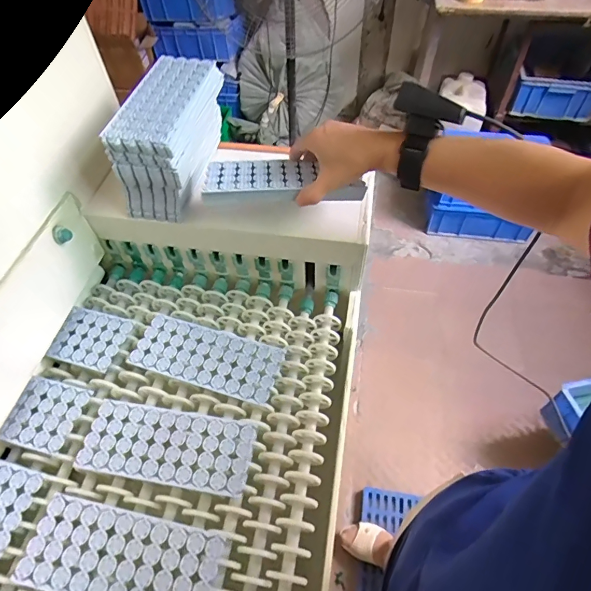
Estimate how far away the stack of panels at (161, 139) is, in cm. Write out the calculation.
Opposite edges: (213, 61), (130, 217)
True size ≈ 25.6 cm
Size in the image = √((213 − 130)² + (217 − 61)²) = 177 px
Focal length ≈ 410 px
Depth = focal length × true size ÷ size in the image = 410 × 25.6 ÷ 177 = 59.3 cm
